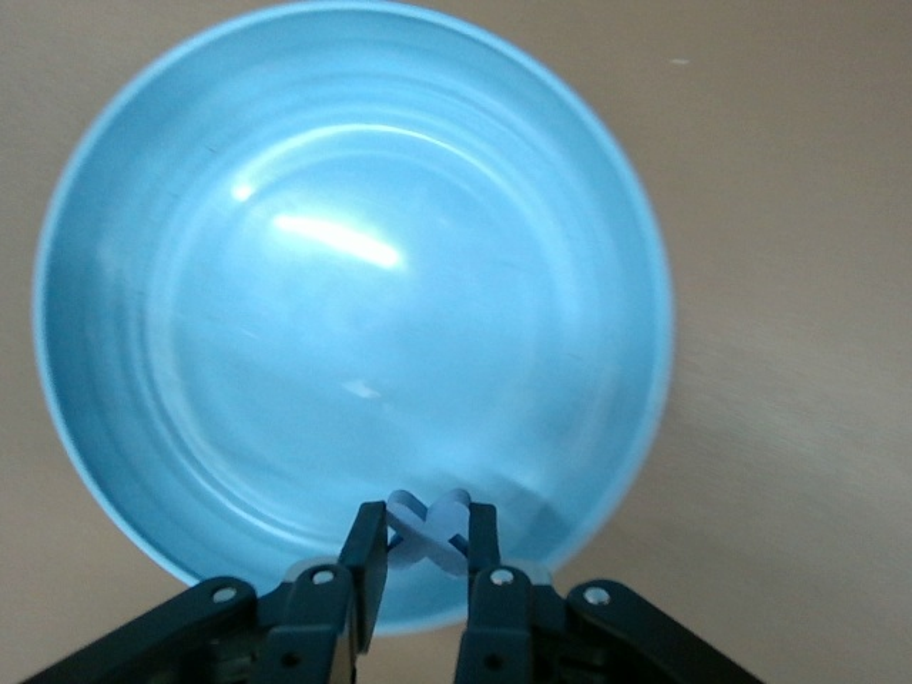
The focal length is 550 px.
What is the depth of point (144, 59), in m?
0.18
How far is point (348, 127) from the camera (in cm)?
18.2
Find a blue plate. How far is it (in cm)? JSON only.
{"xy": [352, 260], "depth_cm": 19.0}
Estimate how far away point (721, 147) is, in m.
0.19
